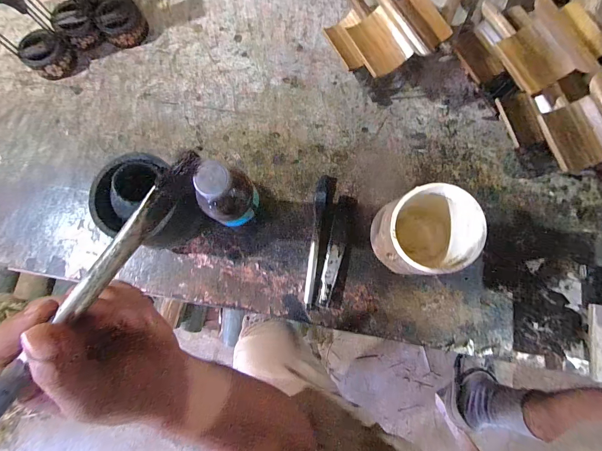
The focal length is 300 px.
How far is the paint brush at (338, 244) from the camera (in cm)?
42.1
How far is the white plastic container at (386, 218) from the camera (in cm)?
36.6
